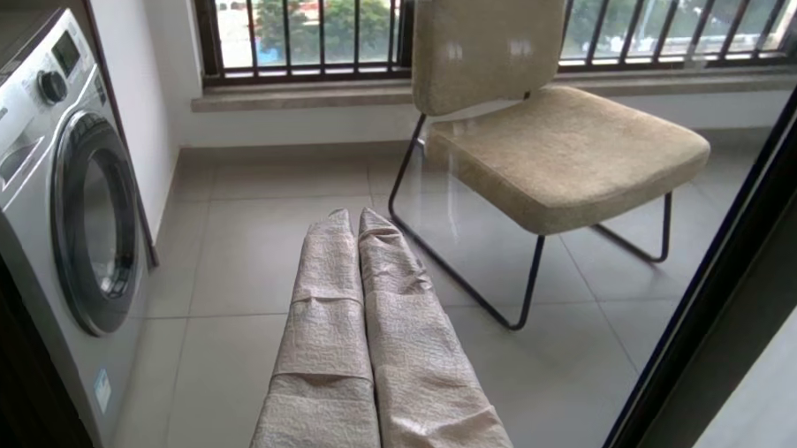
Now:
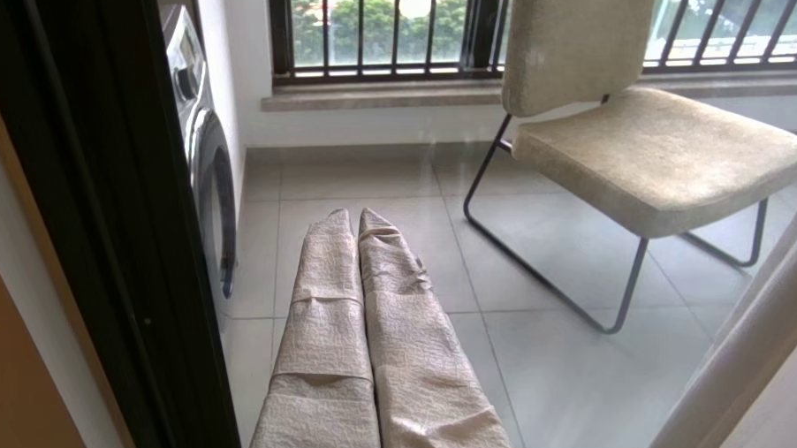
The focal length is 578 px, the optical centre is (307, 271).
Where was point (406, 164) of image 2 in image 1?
[337, 163]
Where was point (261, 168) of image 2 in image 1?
[194, 168]
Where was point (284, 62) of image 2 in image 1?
[213, 62]
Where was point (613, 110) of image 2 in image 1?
[526, 109]
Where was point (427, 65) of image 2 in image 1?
[355, 65]
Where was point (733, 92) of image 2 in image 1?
[657, 90]
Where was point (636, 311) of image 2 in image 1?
[544, 307]
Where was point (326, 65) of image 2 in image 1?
[255, 66]
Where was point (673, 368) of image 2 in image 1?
[575, 363]
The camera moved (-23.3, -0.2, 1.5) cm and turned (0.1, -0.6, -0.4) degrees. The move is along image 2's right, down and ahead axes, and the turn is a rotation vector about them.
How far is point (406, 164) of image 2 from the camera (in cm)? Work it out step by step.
Match in image 1: (337, 163)
Lens distortion: small
With the camera's turn undone = (337, 163) rotated by (-0.1, 0.6, 0.4) degrees = (344, 164)
Shift in x = 344 − 406 = -62 px
Pixels from centre = 344 − 307 = 37 px
Depth = (focal length × move right − pixels from centre × move ahead) ÷ shift = (578 × (-23.3) − 37 × 1.5) ÷ (-62) = (-13467.4 − 55.5) ÷ (-62) = -13522.9 ÷ (-62) = 218.1 cm
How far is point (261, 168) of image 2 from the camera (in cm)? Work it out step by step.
Match in image 1: (194, 168)
Lens distortion: small
With the camera's turn undone = (194, 168) rotated by (-0.1, 0.6, 0.4) degrees = (201, 168)
Shift in x = 201 − 261 = -60 px
Pixels from centre = 201 − 307 = -106 px
Depth = (focal length × move right − pixels from centre × move ahead) ÷ shift = (578 × (-23.3) − (-106) × 1.5) ÷ (-60) = (-13467.4 − (-159)) ÷ (-60) = -13308.4 ÷ (-60) = 221.8 cm
